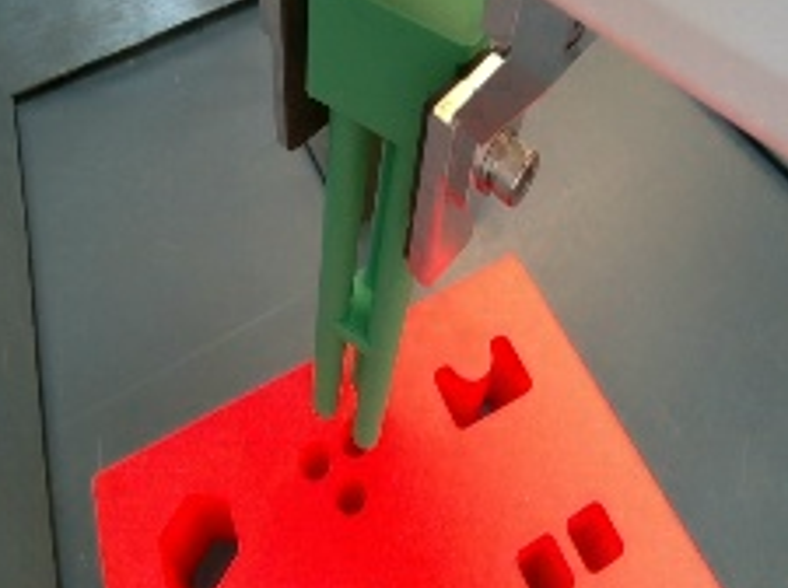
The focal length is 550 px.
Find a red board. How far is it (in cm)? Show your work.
Pixel: (502, 519)
Opposite edges: (96, 496), (660, 496)
Size in pixels = 660 - 96 = 564 px
True size ≈ 24.9 cm
Depth = focal length * true size / size in pixels = 550 * 24.9 / 564 = 24.3 cm
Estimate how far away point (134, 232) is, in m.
0.39
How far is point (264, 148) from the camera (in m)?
0.42
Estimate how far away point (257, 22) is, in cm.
49.5
